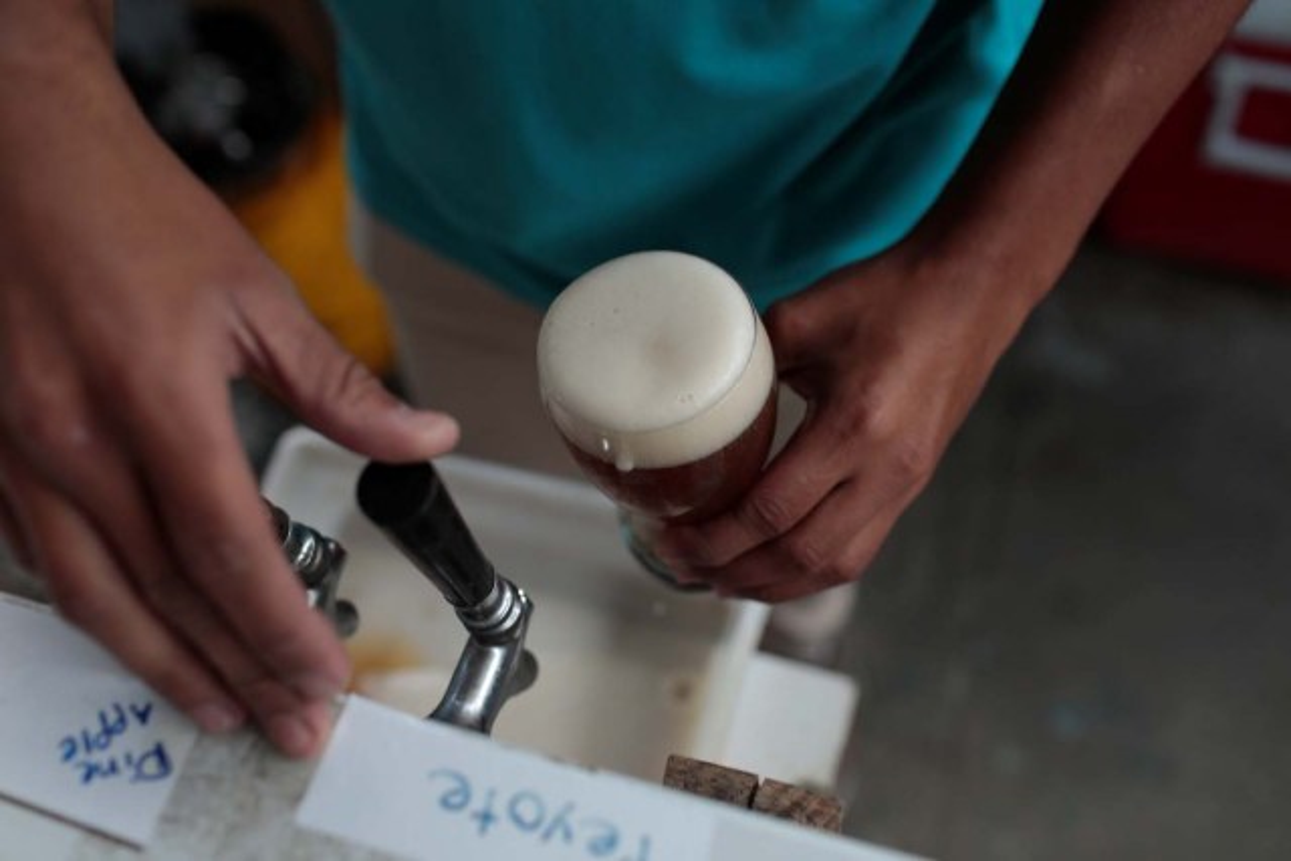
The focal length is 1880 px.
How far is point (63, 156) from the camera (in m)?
0.61
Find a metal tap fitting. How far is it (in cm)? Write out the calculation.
Position in the image: (460, 585)
Endpoints: (396, 464), (507, 698)
Span in pixels = √((507 - 396)² + (698 - 464)²) = 259 px
Real span ≈ 9.3 cm
Distance from the camera = focal length · real span / span in pixels = 1880 · 9.3 / 259 = 67.5 cm
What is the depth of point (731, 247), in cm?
94.3
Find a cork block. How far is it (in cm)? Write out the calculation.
Position in the image: (711, 781)
Endpoints: (666, 769), (755, 791)
Span in pixels = √((755 - 666)² + (791 - 769)²) = 92 px
Real span ≈ 3.2 cm
Distance from the camera = focal length · real span / span in pixels = 1880 · 3.2 / 92 = 65.4 cm
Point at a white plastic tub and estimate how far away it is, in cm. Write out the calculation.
Position in the image: (579, 624)
Endpoints: (265, 482), (733, 712)
Span in pixels = √((733 - 265)² + (712 - 482)²) = 521 px
Real span ≈ 25.4 cm
Distance from the camera = focal length · real span / span in pixels = 1880 · 25.4 / 521 = 91.7 cm
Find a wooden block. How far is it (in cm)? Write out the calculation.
Position in the image: (799, 805)
Endpoints: (755, 793), (842, 819)
Span in pixels = √((842 - 755)² + (819 - 793)²) = 91 px
Real span ≈ 3.2 cm
Distance from the camera = focal length · real span / span in pixels = 1880 · 3.2 / 91 = 66.1 cm
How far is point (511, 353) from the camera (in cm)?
112.7
